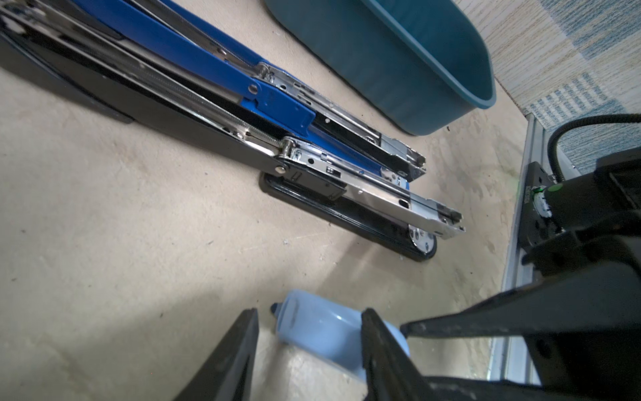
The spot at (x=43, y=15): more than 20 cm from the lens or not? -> no
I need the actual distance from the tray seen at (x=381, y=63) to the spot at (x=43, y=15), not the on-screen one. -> about 20.0 cm
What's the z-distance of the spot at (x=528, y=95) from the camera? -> about 49.6 cm
